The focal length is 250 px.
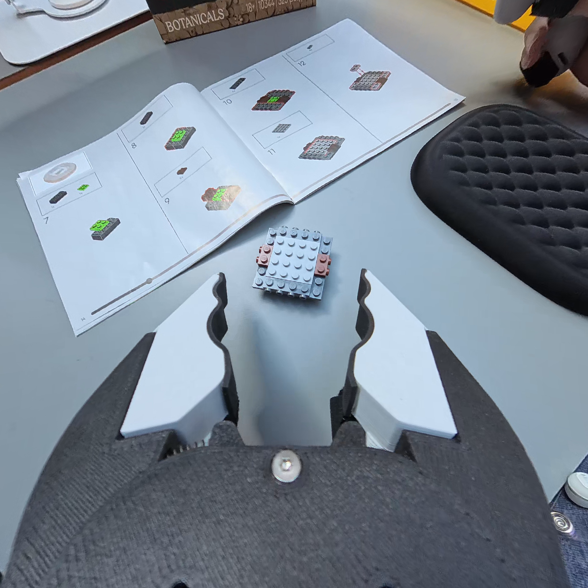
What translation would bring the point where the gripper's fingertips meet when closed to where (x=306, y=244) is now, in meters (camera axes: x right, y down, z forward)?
(0.010, -0.021, 0.023)

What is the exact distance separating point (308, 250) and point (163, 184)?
146 millimetres

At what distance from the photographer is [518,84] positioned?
24.1 centimetres

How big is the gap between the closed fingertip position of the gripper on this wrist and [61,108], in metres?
0.323

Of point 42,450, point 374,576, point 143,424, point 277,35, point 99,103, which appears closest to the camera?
point 374,576

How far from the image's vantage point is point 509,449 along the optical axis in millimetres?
56

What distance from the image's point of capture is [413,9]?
0.953 ft

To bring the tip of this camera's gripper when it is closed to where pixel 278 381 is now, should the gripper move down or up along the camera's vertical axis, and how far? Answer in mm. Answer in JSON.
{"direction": "down", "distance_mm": 72}

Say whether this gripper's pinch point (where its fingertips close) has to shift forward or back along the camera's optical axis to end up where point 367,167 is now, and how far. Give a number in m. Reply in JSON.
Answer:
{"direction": "forward", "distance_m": 0.064}

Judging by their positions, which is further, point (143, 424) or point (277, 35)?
point (277, 35)

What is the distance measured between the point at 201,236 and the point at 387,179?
0.537 ft

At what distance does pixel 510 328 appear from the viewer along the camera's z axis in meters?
0.165

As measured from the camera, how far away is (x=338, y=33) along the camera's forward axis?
28.0cm

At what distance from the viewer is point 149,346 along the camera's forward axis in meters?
0.083

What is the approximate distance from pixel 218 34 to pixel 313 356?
0.384m

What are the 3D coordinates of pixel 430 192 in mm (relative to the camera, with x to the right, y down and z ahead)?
(106, -80, 193)

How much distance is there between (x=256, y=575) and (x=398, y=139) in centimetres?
28.0

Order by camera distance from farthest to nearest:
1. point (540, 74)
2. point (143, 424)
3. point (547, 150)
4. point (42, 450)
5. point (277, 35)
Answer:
point (277, 35) → point (540, 74) → point (547, 150) → point (42, 450) → point (143, 424)

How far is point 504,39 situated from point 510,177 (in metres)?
0.212

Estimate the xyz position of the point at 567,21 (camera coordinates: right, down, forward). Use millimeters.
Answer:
(211, -210, 190)

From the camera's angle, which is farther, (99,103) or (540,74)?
(99,103)

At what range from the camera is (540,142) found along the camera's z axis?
0.630 ft

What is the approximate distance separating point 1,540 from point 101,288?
0.152 metres

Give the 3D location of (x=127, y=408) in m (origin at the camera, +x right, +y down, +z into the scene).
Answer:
(-0.044, 0.030, 0.065)

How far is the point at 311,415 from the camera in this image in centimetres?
15.3

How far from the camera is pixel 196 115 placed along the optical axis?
227 millimetres

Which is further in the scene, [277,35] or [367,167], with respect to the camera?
[277,35]
